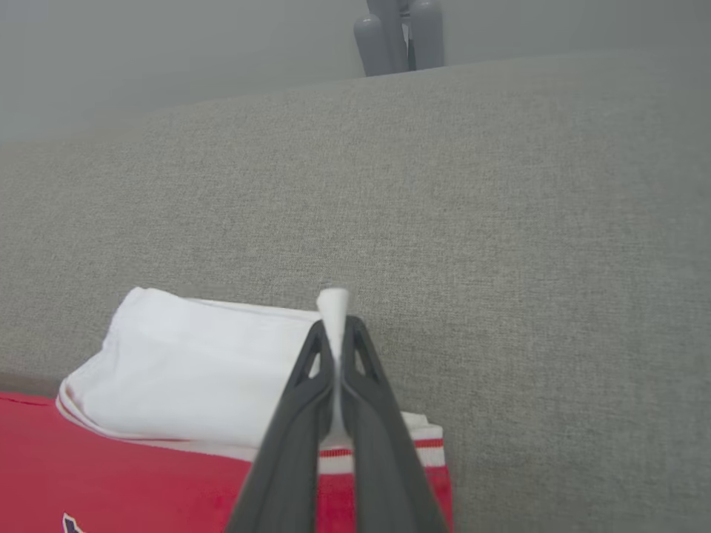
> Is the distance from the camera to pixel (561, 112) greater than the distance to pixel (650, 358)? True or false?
true
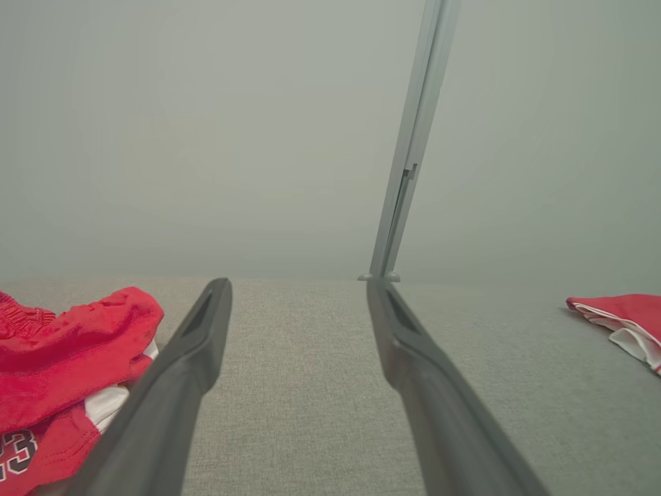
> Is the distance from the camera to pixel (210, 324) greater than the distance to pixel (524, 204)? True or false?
false
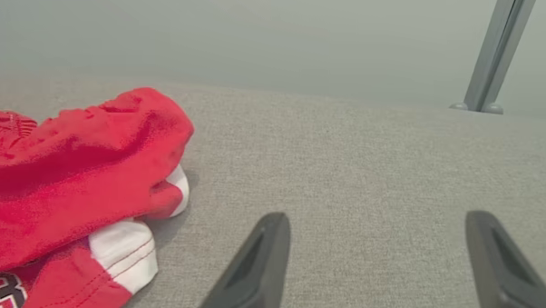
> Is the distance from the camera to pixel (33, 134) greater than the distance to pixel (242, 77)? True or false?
false
